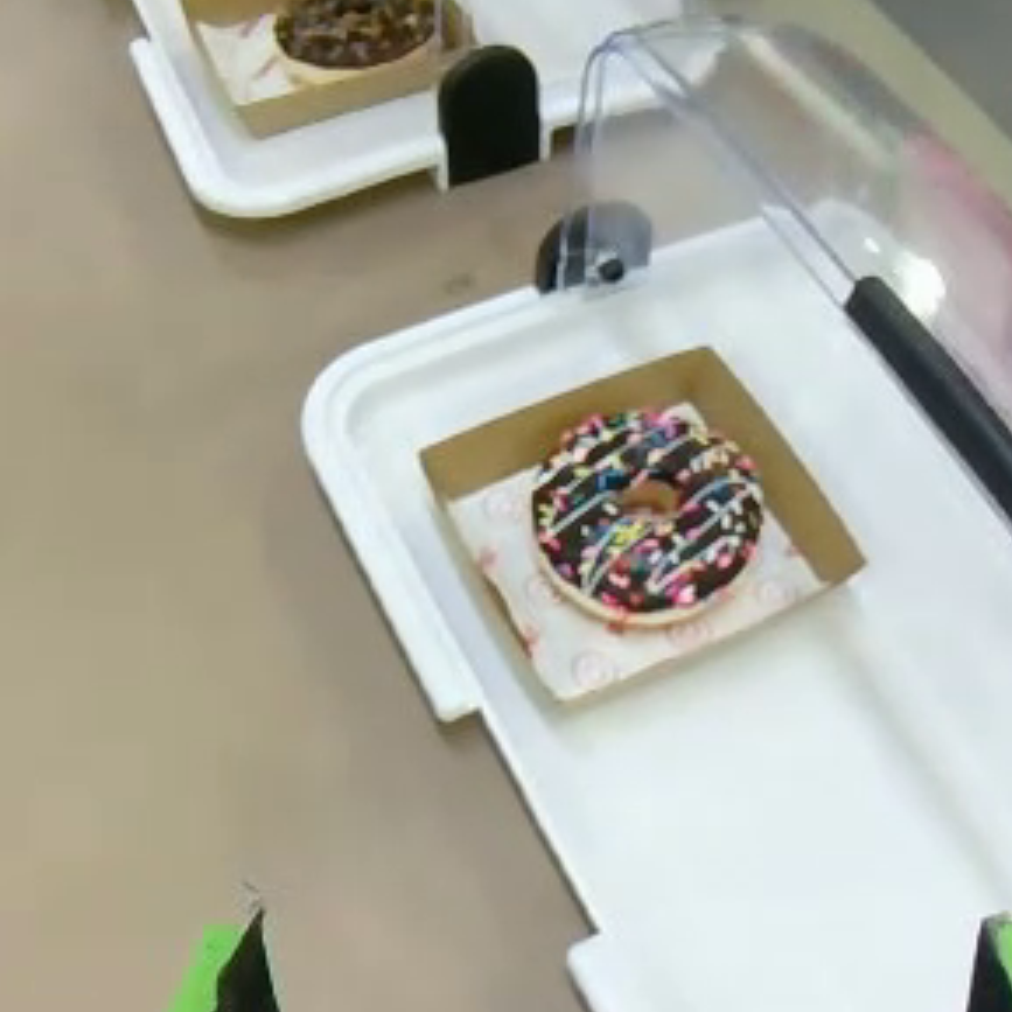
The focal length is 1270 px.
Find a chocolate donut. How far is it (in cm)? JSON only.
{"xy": [646, 502], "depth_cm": 50.4}
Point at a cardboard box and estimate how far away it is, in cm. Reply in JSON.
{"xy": [232, 12], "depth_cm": 68.8}
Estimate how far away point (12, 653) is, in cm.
49.8
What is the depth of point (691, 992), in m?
0.443
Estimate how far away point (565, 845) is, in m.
0.454
